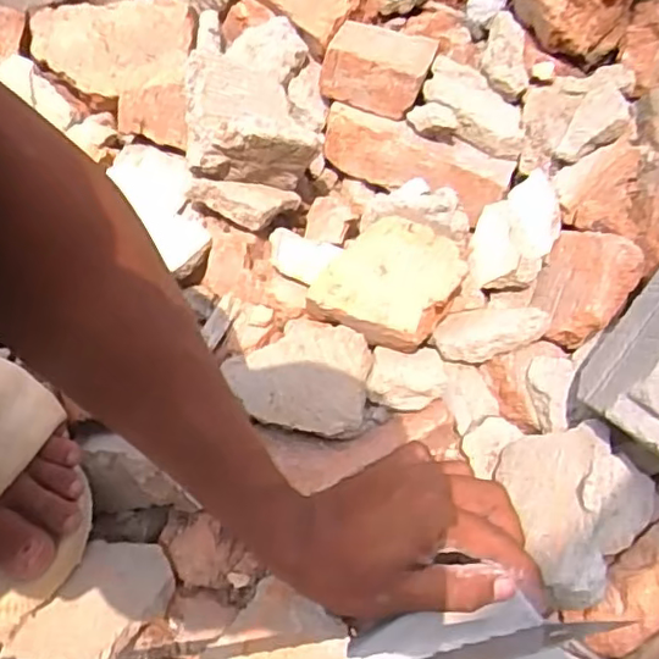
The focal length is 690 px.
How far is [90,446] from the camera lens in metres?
0.461

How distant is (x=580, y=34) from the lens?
54.6cm

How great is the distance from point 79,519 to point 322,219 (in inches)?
10.58

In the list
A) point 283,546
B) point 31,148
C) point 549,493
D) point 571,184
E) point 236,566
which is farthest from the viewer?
point 571,184

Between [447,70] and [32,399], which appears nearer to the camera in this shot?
[32,399]

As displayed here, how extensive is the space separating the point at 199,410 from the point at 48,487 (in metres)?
0.169

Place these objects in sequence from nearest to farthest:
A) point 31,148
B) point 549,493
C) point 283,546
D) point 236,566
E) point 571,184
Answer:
1. point 31,148
2. point 283,546
3. point 549,493
4. point 236,566
5. point 571,184

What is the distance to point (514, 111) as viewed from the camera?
0.547 m

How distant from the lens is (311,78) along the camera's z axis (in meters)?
0.562

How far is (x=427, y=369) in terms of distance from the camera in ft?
1.552

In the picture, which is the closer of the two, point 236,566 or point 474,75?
point 236,566

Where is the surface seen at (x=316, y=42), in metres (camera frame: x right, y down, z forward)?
(-0.011, -0.236, 0.564)

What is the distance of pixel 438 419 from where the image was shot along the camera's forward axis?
47.1 cm

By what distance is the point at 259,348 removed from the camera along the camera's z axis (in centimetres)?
48.7

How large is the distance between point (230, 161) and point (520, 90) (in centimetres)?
23.9

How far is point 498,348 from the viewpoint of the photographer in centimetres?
46.7

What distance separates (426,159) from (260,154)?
0.127m

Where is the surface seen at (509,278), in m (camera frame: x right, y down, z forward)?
(0.129, -0.036, 0.492)

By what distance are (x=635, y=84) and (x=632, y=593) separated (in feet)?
1.213

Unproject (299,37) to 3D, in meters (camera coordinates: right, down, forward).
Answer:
(-0.024, -0.239, 0.561)

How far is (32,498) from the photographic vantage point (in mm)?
424

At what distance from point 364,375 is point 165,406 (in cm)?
17.4

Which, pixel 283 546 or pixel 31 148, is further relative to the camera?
pixel 283 546
